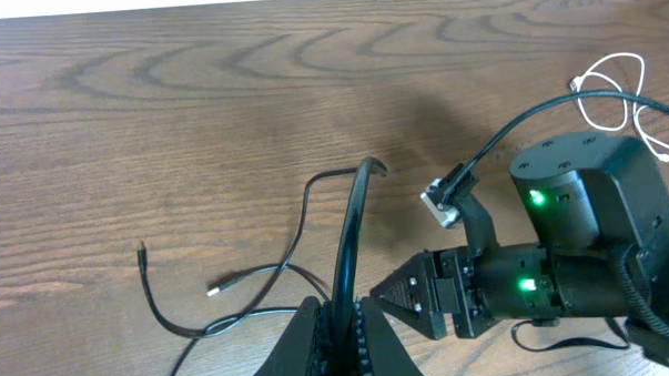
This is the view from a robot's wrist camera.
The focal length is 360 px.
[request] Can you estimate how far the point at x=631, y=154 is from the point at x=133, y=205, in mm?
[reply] 458 mm
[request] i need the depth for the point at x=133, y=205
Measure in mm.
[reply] 422 mm
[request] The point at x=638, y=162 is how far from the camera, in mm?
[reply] 184 mm
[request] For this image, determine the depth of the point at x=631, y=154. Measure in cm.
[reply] 18.6 cm
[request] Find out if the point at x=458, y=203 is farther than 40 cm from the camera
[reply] Nope
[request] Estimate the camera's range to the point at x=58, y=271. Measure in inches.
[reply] 15.3 in
